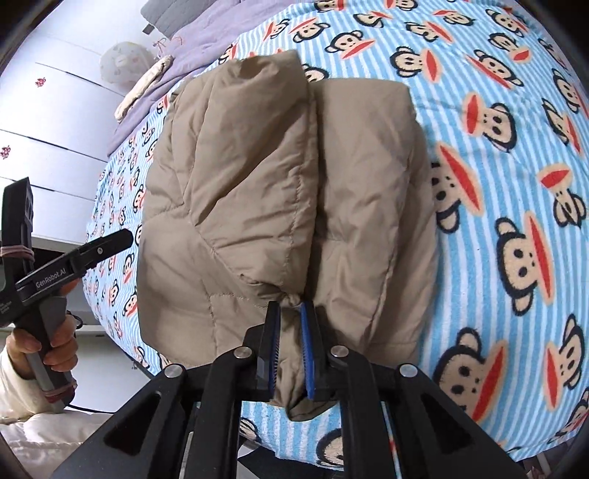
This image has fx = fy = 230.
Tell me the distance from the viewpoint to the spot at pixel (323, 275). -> Around 145 millimetres
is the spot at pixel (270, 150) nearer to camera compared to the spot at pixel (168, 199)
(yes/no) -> Yes
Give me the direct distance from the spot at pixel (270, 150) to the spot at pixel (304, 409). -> Around 168 millimetres
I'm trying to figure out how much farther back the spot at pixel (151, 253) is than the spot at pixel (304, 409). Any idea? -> Around 66 millimetres
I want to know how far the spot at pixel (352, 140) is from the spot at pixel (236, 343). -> Around 160 millimetres
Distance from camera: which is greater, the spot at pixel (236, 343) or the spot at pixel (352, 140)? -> The spot at pixel (236, 343)
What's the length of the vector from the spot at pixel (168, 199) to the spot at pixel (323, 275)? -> Around 149 millimetres
